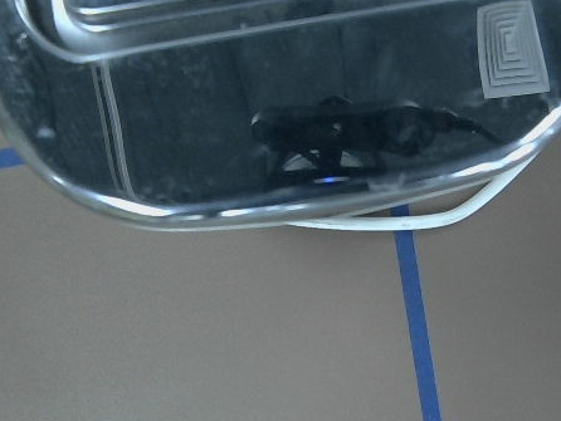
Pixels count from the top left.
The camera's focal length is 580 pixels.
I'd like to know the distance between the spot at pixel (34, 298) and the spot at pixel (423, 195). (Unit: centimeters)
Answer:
~26.5cm.
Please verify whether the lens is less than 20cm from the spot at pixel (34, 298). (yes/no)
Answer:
No.
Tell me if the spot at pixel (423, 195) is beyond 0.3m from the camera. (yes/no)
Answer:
No.
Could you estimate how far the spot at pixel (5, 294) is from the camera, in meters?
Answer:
~0.333m.
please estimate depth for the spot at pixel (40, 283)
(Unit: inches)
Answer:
~13.0in.
